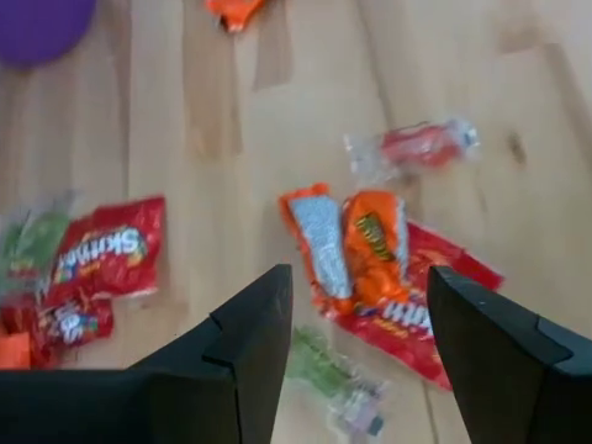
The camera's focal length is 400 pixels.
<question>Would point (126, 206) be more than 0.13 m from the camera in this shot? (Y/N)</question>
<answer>Y</answer>
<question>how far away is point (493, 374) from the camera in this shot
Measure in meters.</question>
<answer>0.07 m</answer>
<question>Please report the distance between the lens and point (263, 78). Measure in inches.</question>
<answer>12 in</answer>
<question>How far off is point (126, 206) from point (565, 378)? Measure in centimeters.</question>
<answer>28 cm</answer>
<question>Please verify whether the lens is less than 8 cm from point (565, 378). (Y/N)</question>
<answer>Y</answer>
